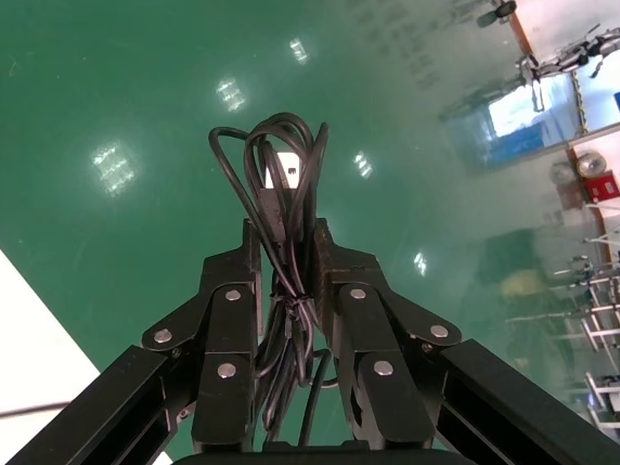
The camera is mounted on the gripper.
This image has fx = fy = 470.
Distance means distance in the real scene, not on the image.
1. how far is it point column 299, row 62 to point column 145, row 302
It comes to 69.7 cm.
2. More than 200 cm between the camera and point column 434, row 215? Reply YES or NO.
NO
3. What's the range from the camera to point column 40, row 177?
Its depth is about 50.7 cm.
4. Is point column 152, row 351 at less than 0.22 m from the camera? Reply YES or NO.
YES
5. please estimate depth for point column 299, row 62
It's 106.2 cm away.
